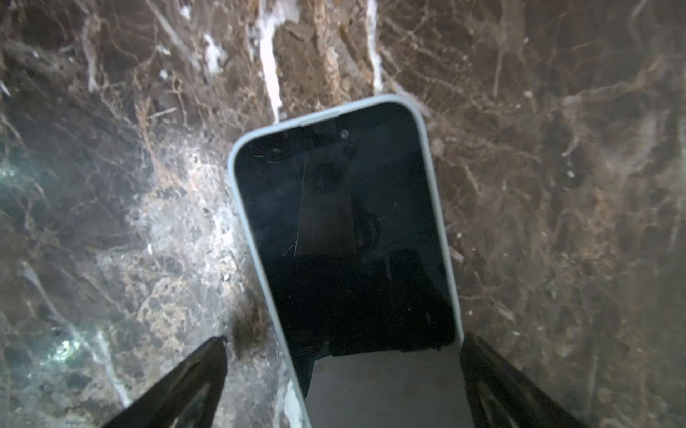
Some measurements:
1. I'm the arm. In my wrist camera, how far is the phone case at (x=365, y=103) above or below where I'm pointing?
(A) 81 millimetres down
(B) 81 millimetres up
B
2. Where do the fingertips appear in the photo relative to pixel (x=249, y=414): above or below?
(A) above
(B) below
A
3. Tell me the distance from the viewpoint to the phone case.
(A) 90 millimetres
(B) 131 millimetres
A
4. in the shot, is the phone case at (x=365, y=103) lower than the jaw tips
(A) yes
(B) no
B
